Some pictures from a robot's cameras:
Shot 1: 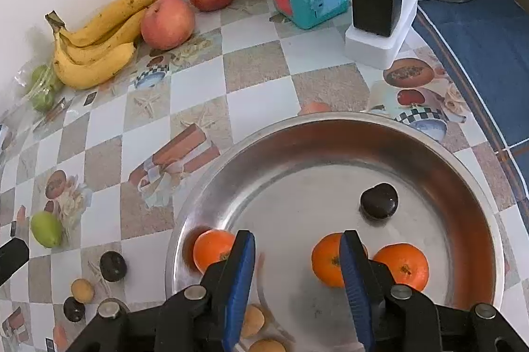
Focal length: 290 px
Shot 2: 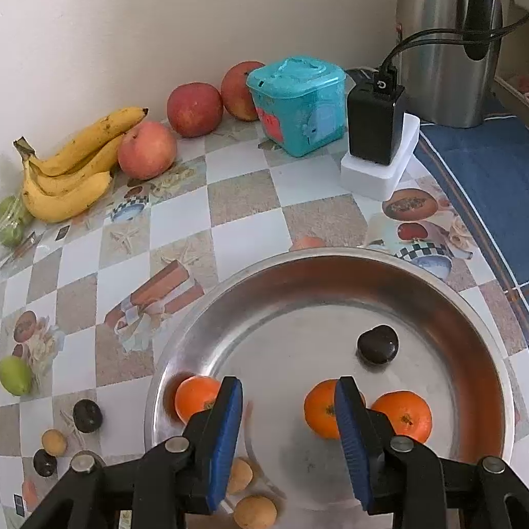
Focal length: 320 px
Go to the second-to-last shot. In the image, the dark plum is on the right.
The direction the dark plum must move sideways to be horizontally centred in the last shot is left.
